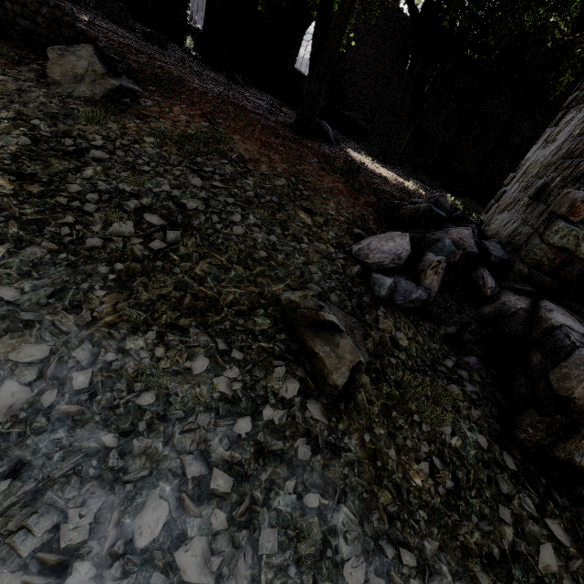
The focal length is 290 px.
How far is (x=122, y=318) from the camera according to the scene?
9.25ft

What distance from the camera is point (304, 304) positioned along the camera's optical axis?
11.2 feet

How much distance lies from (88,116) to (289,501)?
20.0 ft

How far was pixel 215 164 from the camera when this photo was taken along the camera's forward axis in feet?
16.9

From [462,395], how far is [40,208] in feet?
17.9

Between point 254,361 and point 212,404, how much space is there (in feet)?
1.93

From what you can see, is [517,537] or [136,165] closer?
[517,537]

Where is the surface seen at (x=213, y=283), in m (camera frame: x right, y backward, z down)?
(-0.94, -3.47, -0.10)

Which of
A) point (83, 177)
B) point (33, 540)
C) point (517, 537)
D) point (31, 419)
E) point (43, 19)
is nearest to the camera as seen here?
point (33, 540)

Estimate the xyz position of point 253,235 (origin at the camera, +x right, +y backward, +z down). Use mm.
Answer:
(-569, -4285, -824)

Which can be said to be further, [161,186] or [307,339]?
[161,186]

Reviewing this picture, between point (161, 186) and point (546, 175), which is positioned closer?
point (161, 186)

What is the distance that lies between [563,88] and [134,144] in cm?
1840

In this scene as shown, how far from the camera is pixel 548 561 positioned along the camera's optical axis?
2645 mm

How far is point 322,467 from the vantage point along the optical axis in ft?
8.36

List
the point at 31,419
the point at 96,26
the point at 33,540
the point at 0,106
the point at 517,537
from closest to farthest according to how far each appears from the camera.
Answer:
the point at 33,540 → the point at 31,419 → the point at 517,537 → the point at 0,106 → the point at 96,26

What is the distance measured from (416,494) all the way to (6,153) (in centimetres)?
604

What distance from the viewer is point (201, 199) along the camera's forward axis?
4.43 m

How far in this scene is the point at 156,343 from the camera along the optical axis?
109 inches

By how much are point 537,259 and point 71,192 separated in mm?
6648

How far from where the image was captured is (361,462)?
2691 mm

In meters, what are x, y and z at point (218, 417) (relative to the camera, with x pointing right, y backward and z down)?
(-0.64, -2.53, 1.09)

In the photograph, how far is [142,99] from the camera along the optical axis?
5750mm
